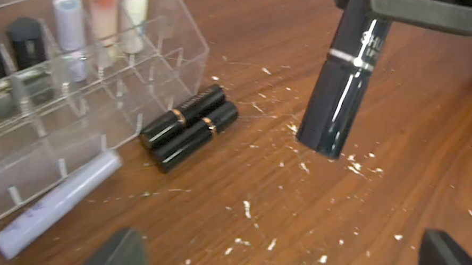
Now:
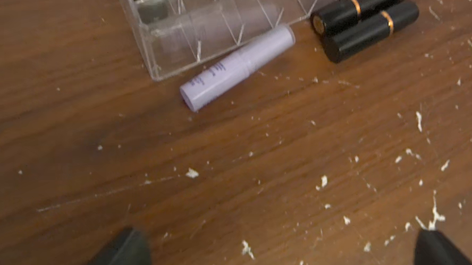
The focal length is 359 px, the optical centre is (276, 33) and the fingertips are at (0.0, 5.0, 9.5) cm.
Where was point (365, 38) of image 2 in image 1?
[190, 145]
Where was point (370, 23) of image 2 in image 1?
[194, 130]
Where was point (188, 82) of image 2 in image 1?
[2, 231]
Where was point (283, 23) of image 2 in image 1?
[109, 148]
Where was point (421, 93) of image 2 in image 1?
[248, 182]
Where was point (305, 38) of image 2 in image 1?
[134, 156]
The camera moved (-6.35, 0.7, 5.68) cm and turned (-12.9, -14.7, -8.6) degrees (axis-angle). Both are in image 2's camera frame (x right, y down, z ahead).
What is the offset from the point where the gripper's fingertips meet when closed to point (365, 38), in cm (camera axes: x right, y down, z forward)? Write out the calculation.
In image 1: (190, 145)
Lens distortion: small
With the camera's turn undone = (190, 145) rotated by (12.9, 14.7, 8.6) degrees = (276, 52)
Shift in x = 276 - 365 = -89 px
Pixels from centre = 276 - 276 = 0 px
Depth = (focal length * move right - pixels from centre * move ahead) / shift = (359 * (-6.35) - 0 * 5.68) / (-89) = (-2279.65 - 0) / (-89) = -2279.65 / (-89) = 25.6 cm
Right of the camera = (x - centre x) * depth / focal length = (365 - 276) * 25.6 / 359 = 6.3 cm
Down from the camera = (y - centre y) * depth / focal length = (38 - 33) * 25.6 / 359 = 0.4 cm
From the fingertips = (right, down, depth) - fingertips = (6.3, 0.4, 25.6) - (0.0, 5.0, 9.5) = (6.3, -4.6, 16.1) cm
If I closed now, would that point be between the fingertips? no
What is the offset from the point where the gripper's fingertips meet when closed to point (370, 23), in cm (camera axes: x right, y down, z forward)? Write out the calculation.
In image 1: (194, 130)
Lens distortion: small
With the camera's turn undone = (194, 130) rotated by (12.9, 14.7, 8.6) degrees = (282, 40)
Shift in x = 282 - 370 = -88 px
Pixels from centre = 282 - 276 = 6 px
Depth = (focal length * move right - pixels from centre * move ahead) / shift = (359 * (-6.35) - 6 * 5.68) / (-88) = (-2279.65 - 34.08) / (-88) = -2313.73 / (-88) = 26.3 cm
Right of the camera = (x - centre x) * depth / focal length = (370 - 276) * 26.3 / 359 = 6.9 cm
Down from the camera = (y - centre y) * depth / focal length = (23 - 33) * 26.3 / 359 = -0.7 cm
From the fingertips = (right, down, depth) - fingertips = (6.9, -0.7, 26.3) - (0.0, 5.0, 9.5) = (6.9, -5.7, 16.8) cm
If I closed now, would that point be between the fingertips? no
